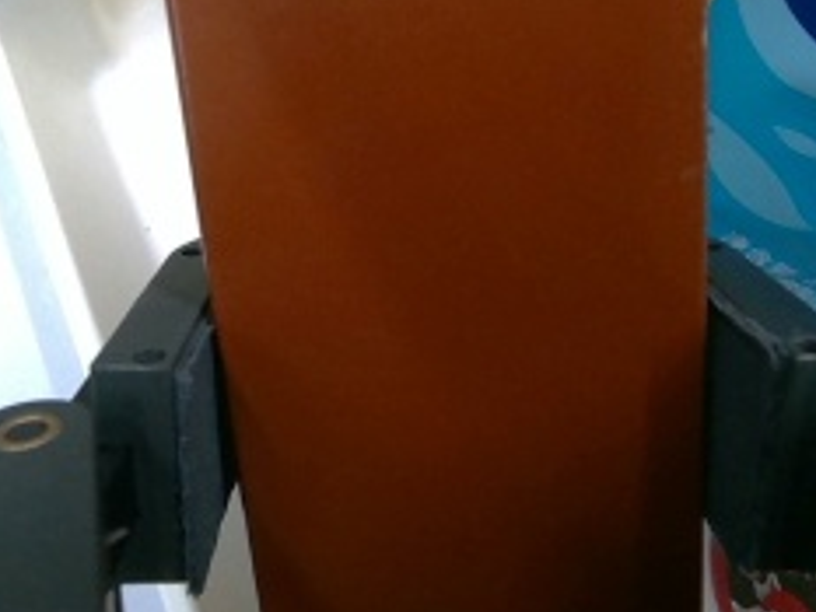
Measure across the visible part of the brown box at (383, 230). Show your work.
Physical span ≈ 4.9 cm
Opposite edges: (204, 230), (702, 230)
Span in pixels = 702 − 204 = 498 px
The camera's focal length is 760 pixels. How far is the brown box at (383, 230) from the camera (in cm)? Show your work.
Distance = focal length × physical span ÷ span in pixels = 760 × 4.9 ÷ 498 = 7.5 cm
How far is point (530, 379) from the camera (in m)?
0.077
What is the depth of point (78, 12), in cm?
18.6
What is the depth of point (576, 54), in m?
0.072
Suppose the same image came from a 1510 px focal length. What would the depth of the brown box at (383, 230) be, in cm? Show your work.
Distance = focal length × physical span ÷ span in pixels = 1510 × 4.9 ÷ 498 = 14.9 cm
